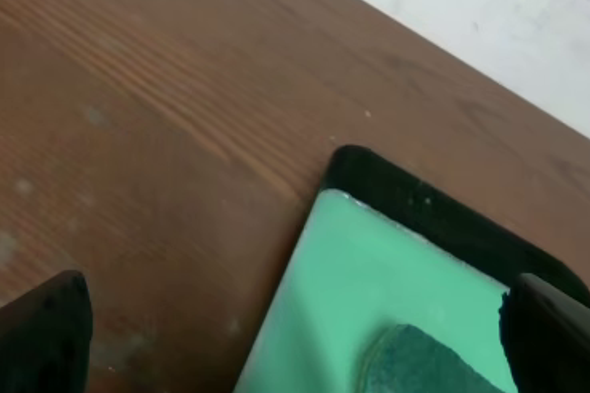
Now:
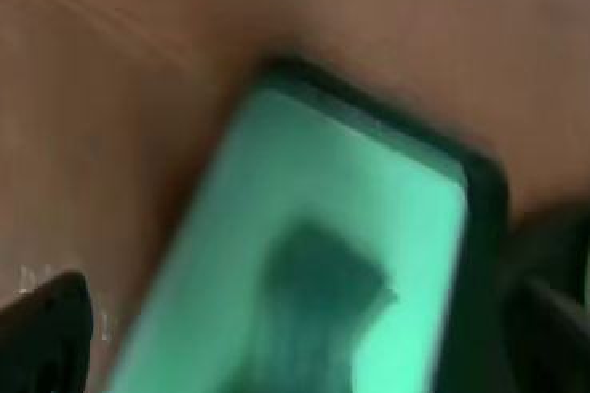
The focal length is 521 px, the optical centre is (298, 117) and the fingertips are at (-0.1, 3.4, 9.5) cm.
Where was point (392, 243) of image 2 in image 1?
[478, 352]
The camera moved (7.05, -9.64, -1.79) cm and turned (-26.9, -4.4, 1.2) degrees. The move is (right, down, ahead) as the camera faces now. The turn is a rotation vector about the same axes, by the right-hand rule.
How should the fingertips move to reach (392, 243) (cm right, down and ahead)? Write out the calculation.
Match in image 1: (478, 352)
Lens distortion: small
Corrected for the turn = (478, 352) rotated by (26.9, 4.4, -1.2) degrees = (509, 92)
Parallax in y = 92 - 243 = -151 px
Pixels from centre = 92 - 117 = -25 px
Depth = (focal length * move down - pixels from centre * move ahead) / parallax = (521 * (-9.64) - (-25) * (-1.79)) / (-151) = (-5022.44 - 44.75) / (-151) = -5067.19 / (-151) = 33.6 cm
Right of the camera = (x - centre x) * depth / focal length = (392 - 298) * 33.6 / 521 = 6.1 cm
Down from the camera = (y - centre y) * depth / focal length = (243 - 117) * 33.6 / 521 = 8.1 cm
Offset = (right, down, depth) - fingertips = (6.1, 8.1, 33.6) - (-0.1, 3.4, 9.5) = (6.2, 4.7, 24.1) cm
Between the fingers? no
